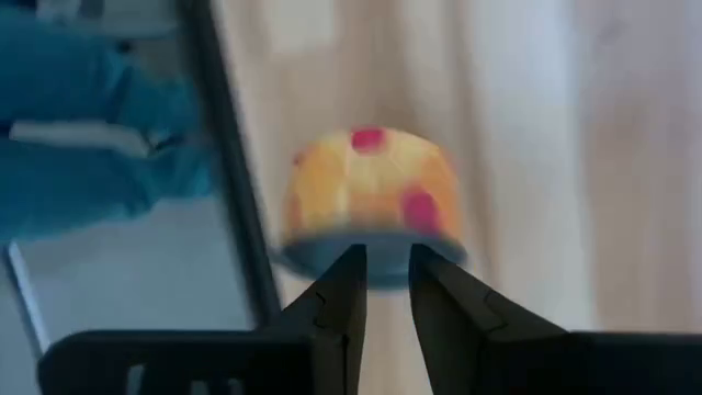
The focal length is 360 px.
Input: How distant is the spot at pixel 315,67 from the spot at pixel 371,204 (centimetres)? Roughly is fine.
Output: approx 8cm
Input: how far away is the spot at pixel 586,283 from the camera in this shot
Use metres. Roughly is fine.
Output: It's 0.15m away.
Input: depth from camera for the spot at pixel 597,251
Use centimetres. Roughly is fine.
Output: Estimated at 15cm.
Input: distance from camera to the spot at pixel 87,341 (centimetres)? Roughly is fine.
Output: The camera is 3cm from the spot at pixel 87,341.
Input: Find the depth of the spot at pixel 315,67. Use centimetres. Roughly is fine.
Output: Roughly 16cm from the viewpoint.
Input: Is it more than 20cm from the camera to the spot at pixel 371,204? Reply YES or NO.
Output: NO.
